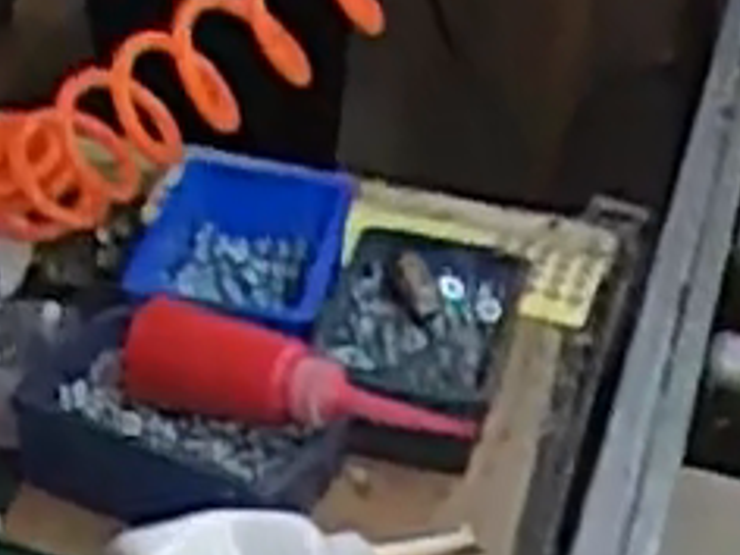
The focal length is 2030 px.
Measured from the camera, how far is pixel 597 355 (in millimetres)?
1178

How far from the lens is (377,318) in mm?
1088

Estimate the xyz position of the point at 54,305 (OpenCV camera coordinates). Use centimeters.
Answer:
(-16.7, 1.5, 107.2)

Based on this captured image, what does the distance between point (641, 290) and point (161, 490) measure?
430mm

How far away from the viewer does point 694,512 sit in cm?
103.1

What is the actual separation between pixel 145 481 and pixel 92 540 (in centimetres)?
3.8

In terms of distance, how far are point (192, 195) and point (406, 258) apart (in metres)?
0.209

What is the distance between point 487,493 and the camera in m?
1.027

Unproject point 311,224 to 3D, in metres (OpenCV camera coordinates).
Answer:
(-0.033, -0.030, 1.143)

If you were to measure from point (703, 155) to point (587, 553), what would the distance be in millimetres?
412

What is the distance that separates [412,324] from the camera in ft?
3.529

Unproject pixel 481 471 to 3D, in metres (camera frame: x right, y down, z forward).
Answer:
(0.056, 0.098, 1.026)

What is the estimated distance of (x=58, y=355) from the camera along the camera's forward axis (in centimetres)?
104.2

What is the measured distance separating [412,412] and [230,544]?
11.3 cm

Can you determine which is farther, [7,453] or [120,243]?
[120,243]

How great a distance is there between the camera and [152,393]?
1013mm

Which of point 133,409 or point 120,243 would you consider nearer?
point 133,409

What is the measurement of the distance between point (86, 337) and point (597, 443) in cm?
30.4

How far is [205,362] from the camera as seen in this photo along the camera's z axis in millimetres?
1005

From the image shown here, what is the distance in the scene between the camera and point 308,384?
0.956 meters
